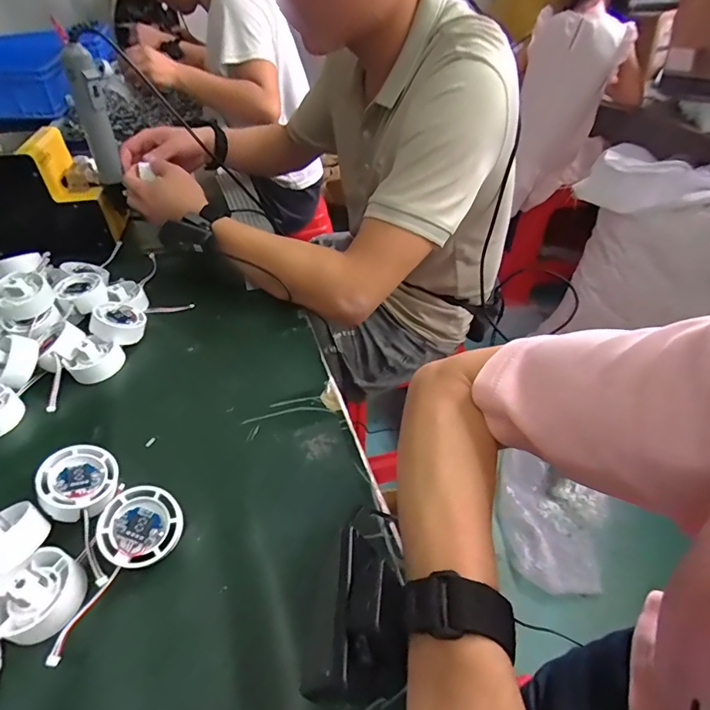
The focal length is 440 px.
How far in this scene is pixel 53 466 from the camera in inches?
13.63

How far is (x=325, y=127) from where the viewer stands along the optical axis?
0.785m

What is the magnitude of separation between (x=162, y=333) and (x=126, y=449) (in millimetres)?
161

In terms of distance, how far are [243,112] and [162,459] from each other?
907 millimetres

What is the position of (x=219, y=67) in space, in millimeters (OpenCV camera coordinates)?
(-314, -664, 1018)

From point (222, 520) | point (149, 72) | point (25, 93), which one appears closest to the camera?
point (222, 520)

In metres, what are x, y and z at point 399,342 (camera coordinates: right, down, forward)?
(0.079, -0.023, 0.788)

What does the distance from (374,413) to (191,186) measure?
2.899 ft

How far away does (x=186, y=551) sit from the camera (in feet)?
1.095

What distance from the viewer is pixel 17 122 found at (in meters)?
1.136

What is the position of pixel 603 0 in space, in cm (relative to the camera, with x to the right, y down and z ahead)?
(65.5, -93.5, 116.2)

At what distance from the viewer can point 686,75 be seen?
1255 mm

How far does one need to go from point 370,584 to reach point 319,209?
1339 mm

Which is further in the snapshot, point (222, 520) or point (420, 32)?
point (420, 32)

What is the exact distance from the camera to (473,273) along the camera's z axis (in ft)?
2.356

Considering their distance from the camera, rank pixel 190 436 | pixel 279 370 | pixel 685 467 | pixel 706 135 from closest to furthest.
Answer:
pixel 685 467 → pixel 190 436 → pixel 279 370 → pixel 706 135

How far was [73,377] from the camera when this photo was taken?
0.463 metres

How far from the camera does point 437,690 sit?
0.576 feet

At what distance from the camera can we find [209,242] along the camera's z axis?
521 mm

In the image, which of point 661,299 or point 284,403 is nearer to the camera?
point 284,403

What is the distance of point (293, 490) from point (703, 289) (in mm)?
1262

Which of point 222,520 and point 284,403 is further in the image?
point 284,403

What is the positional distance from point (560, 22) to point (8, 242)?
1.380 meters
